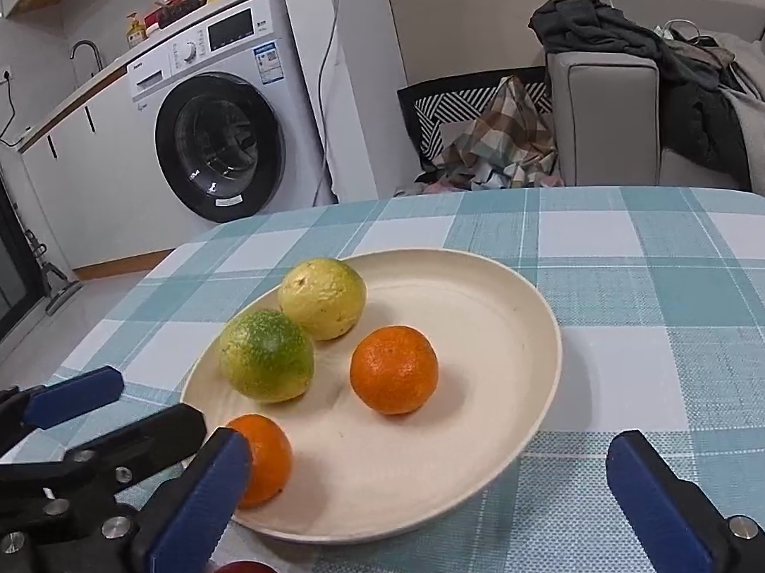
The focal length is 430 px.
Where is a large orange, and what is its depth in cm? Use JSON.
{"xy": [395, 371], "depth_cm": 18.1}
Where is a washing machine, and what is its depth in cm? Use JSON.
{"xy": [218, 97], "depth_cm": 98.4}
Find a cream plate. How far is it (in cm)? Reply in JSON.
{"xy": [371, 476], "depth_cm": 17.5}
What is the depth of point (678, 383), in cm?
18.4
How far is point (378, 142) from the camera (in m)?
1.19
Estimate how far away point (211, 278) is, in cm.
37.3
